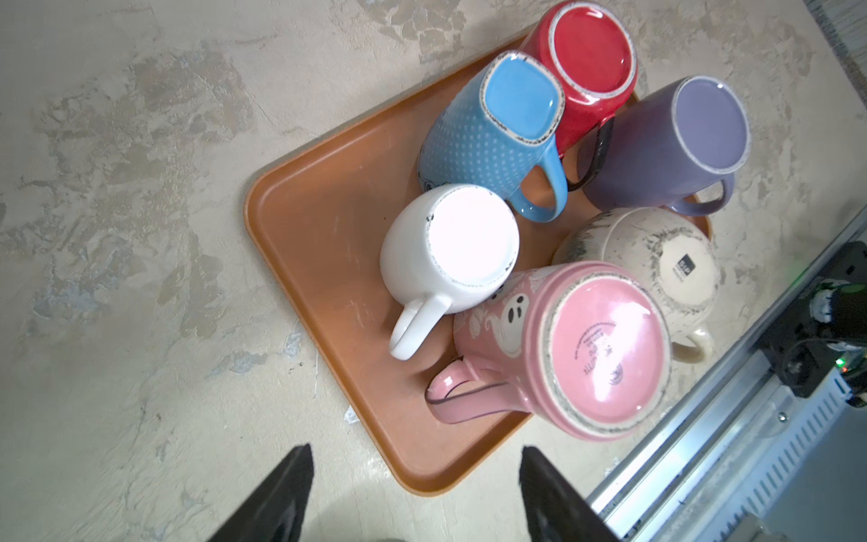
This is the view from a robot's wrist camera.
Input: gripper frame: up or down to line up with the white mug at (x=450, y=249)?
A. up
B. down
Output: A
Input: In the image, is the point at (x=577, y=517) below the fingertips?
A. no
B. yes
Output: B
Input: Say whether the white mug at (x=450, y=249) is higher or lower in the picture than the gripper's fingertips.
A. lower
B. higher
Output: B
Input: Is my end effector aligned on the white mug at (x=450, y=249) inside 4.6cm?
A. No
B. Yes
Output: B
